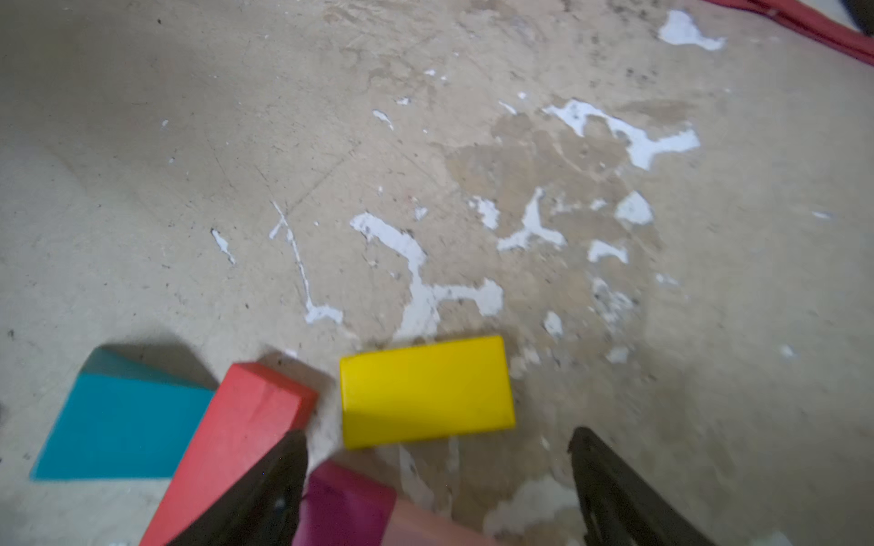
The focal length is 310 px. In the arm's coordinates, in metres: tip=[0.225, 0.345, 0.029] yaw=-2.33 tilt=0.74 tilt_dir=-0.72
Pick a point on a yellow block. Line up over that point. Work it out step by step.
Yellow block: at (432, 391)
Where the gripper would land: (433, 440)
Offset right in the image: about 0.000 m
Offset up in the image: about 0.015 m
Image right, in the arm's axes = (cos(yaw), sin(yaw)) = (cos(-2.33), sin(-2.33)) = (-0.688, -0.725)
Image up, in the arm's axes = (-sin(yaw), cos(yaw)) = (0.725, -0.688)
Move = offset right * image right + offset up * image up = 0.000 * (-0.688, -0.725) + 0.015 * (0.725, -0.688) = (0.011, -0.010) m
New position = tip + move = (0.225, 0.345) + (0.011, -0.010) = (0.236, 0.335) m
Distance to move = sqrt(0.011^2 + (-0.010)^2) = 0.015 m
Lined up before moving (within 0.02 m)? 0.015 < 0.02, so yes
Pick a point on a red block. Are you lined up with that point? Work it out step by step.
Red block: at (259, 404)
Where the gripper would land: (433, 440)
Offset right in the image: about -0.059 m
Offset up in the image: about 0.011 m
Image right, in the arm's axes = (cos(yaw), sin(yaw)) = (cos(-2.33), sin(-2.33)) = (-0.688, -0.725)
Image up, in the arm's axes = (-sin(yaw), cos(yaw)) = (0.725, -0.688)
Move = offset right * image right + offset up * image up = -0.059 * (-0.688, -0.725) + 0.011 * (0.725, -0.688) = (0.049, 0.035) m
New position = tip + move = (0.225, 0.345) + (0.049, 0.035) = (0.274, 0.380) m
Distance to move = sqrt(0.049^2 + 0.035^2) = 0.060 m
Lined up (within 0.02 m)? 0.060 >= 0.02, so no
